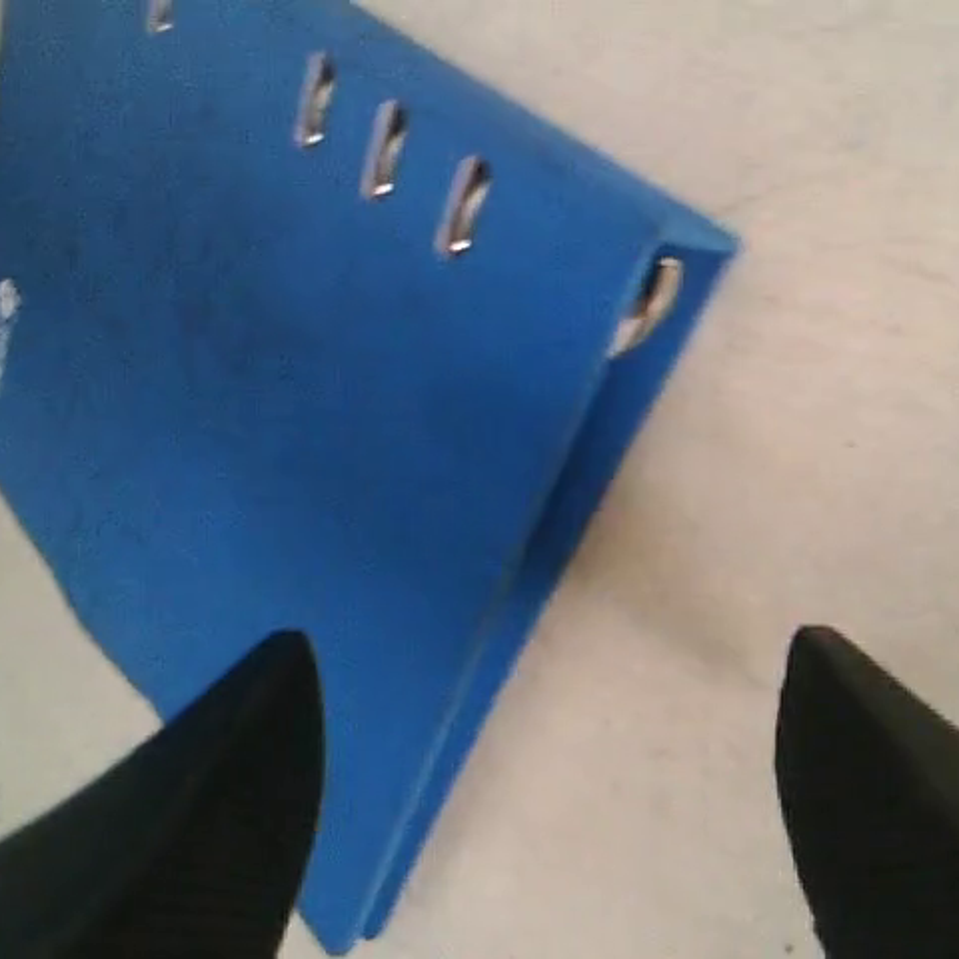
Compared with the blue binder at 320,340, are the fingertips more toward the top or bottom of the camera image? bottom
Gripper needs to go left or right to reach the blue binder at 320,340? left
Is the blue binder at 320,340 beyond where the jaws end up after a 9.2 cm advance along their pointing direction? no
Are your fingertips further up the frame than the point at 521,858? yes
